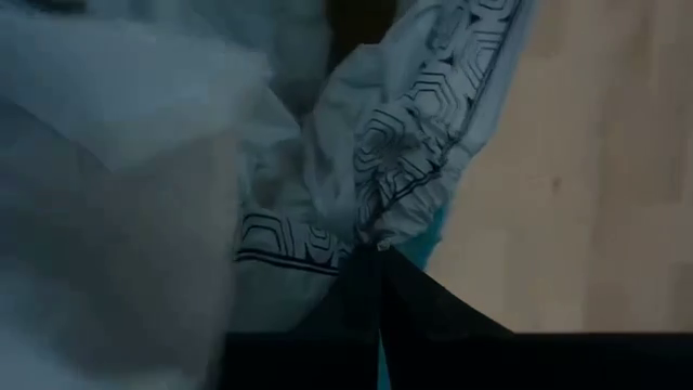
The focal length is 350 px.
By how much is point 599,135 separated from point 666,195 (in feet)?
0.30

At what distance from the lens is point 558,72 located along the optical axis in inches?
14.29

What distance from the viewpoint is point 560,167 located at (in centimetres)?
36.8

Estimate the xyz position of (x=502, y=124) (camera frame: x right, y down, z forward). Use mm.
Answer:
(163, -79, 370)

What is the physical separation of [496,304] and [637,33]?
31.6 centimetres

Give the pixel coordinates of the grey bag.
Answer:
(412, 163)

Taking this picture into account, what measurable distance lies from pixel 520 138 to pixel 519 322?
199 millimetres

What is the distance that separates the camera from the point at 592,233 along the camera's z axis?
369 millimetres

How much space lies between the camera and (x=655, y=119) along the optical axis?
35.8cm

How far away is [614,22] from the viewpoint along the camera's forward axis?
356mm

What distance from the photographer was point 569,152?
0.37 meters

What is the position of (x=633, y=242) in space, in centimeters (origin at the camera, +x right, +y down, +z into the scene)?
(30.2, 4.6, 36.6)

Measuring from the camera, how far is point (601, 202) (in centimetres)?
36.6

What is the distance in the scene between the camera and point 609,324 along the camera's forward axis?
0.37m

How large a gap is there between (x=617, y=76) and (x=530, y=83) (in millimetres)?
88
